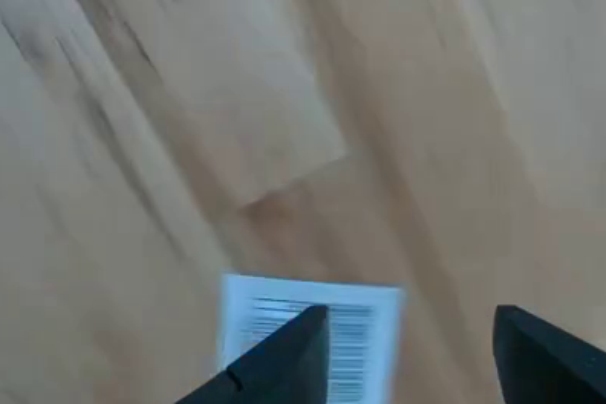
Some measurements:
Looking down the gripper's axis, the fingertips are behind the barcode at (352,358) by 3.2 cm.
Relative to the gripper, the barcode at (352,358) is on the left.
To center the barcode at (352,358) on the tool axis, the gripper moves 1.7 cm to the left and 3.2 cm down.
